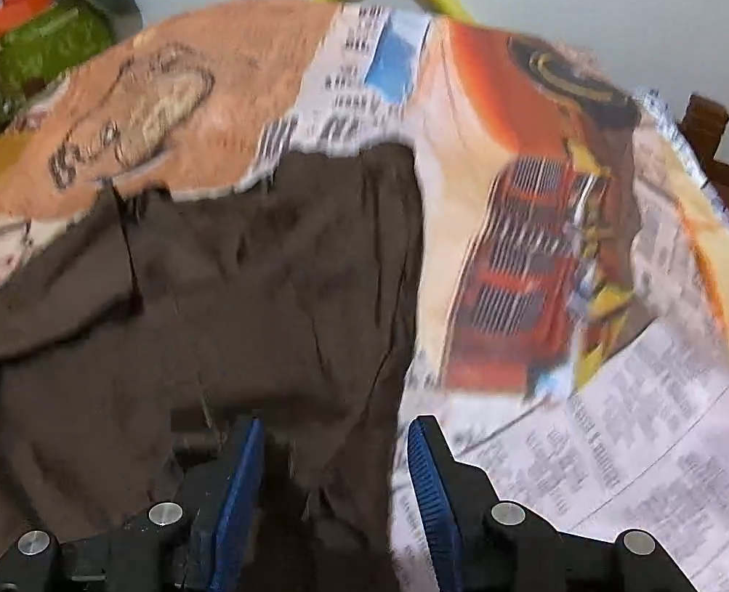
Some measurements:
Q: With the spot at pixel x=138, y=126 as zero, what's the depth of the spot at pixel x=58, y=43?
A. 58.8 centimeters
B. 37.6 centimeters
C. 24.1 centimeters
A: A
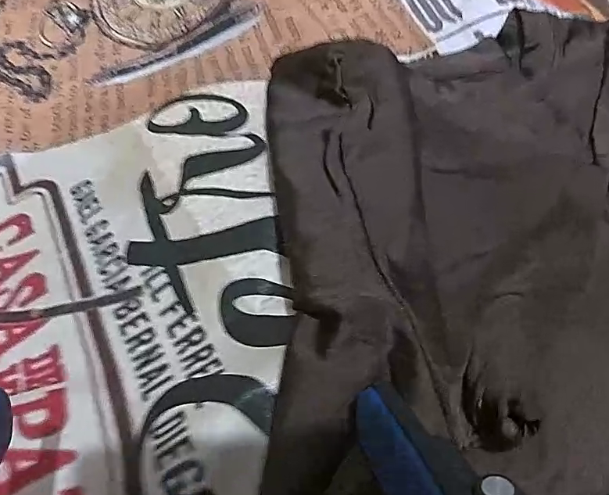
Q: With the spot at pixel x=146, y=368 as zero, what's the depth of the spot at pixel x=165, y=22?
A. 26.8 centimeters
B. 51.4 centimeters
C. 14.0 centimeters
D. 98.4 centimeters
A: C
